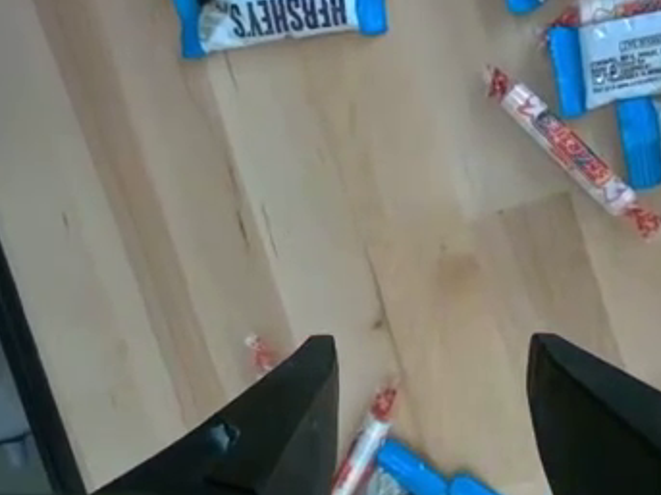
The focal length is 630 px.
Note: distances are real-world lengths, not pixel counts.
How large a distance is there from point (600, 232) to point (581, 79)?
5.9 cm

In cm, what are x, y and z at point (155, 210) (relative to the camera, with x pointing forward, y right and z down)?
(30.6, -8.2, -1.7)

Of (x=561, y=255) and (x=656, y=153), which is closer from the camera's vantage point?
(x=656, y=153)

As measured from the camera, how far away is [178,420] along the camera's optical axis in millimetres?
313

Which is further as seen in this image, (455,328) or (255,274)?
(255,274)

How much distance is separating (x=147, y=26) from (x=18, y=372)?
7.47 inches

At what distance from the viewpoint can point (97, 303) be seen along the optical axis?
0.321 meters

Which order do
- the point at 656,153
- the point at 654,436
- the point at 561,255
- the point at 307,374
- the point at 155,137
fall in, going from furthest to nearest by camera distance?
1. the point at 155,137
2. the point at 561,255
3. the point at 656,153
4. the point at 307,374
5. the point at 654,436

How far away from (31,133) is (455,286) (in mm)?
221

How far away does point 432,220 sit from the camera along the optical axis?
0.262 m

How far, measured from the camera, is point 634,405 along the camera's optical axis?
0.250 ft

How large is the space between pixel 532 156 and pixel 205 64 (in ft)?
0.494

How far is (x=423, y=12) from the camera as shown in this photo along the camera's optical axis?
0.256 m

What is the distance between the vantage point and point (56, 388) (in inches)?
13.17

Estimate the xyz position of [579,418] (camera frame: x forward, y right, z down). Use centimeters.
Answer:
(8.5, 3.5, 2.4)

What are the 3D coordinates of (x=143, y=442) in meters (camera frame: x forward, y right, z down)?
(0.320, -0.092, 0.097)

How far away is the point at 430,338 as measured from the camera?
266 mm

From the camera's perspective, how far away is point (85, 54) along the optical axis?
311 mm

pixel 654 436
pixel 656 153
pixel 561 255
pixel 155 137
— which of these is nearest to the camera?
pixel 654 436

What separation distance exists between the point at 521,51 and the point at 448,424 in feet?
0.520

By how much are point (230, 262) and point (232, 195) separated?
3.1 centimetres

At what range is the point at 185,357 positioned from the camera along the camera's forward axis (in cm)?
30.8

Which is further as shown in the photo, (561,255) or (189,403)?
(189,403)
